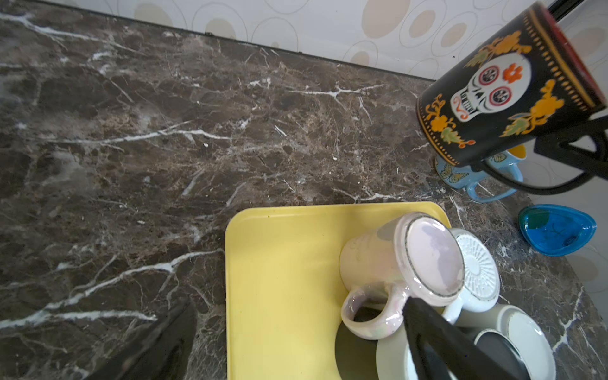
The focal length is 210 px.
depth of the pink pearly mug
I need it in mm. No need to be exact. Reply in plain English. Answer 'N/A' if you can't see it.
Roughly 200 mm from the viewpoint.
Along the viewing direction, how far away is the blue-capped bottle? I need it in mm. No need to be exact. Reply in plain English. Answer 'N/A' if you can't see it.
N/A
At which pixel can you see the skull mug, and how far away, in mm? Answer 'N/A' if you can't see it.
x=507, y=85, 143 mm
